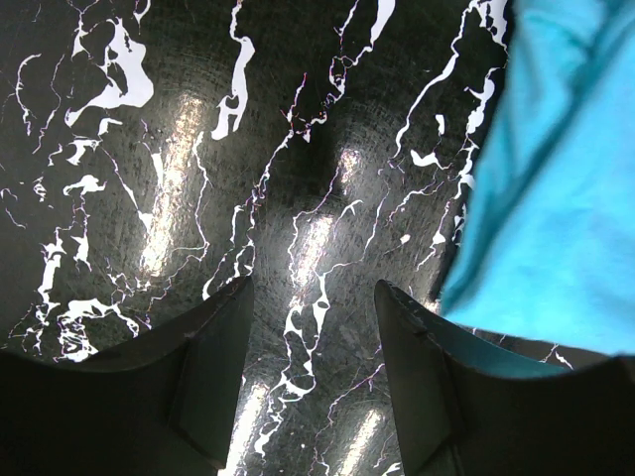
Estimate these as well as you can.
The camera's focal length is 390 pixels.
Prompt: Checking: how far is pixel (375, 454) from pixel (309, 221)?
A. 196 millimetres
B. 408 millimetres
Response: A

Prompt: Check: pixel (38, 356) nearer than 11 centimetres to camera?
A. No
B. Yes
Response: A

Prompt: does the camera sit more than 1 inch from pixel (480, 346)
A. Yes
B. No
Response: A

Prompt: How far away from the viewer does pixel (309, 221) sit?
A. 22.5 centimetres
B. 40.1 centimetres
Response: A

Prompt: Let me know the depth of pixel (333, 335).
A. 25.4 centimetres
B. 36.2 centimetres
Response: A

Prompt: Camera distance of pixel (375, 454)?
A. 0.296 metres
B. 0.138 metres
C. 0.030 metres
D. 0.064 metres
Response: A

